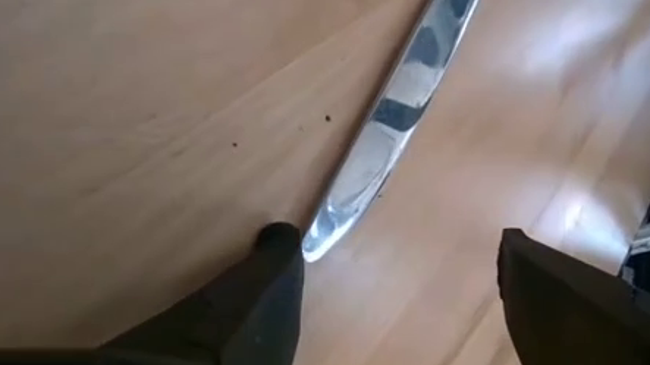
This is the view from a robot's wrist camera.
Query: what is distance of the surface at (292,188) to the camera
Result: ~0.105m
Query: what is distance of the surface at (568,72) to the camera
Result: ~0.233m
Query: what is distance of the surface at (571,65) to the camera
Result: ~0.234m
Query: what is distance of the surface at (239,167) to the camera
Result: ~0.093m
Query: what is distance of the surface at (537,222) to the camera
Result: ~0.252m
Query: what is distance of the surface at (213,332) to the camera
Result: ~0.063m
